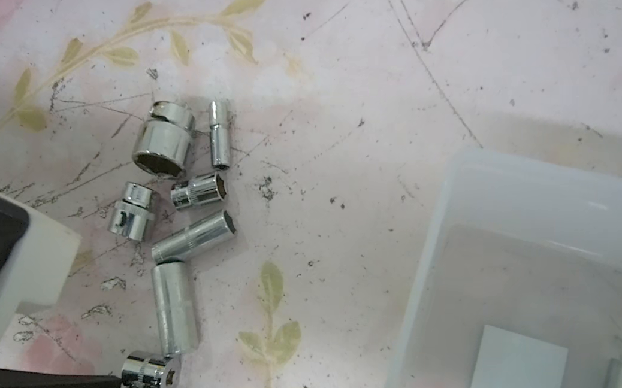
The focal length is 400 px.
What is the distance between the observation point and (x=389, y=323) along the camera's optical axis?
20.3 centimetres

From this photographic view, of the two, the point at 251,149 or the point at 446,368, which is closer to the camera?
the point at 446,368

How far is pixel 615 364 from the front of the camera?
17.1 cm

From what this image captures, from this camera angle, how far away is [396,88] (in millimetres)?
233

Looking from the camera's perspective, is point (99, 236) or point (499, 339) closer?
point (499, 339)

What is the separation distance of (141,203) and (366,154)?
0.427 ft

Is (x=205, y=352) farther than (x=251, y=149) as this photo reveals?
No

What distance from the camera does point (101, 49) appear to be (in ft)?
0.928

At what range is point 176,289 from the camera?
21.4 cm

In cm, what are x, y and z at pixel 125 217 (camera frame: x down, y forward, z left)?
(1.3, 22.2, 10.6)

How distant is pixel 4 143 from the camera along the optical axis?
28.2cm

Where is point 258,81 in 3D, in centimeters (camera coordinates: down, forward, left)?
(-6.2, 25.2, 3.3)

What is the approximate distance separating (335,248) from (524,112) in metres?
0.114

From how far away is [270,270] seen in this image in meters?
0.222

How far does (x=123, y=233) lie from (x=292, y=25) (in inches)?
6.00

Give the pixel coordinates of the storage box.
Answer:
(432, 266)

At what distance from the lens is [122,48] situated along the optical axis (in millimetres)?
279

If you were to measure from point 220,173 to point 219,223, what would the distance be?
3.6 cm
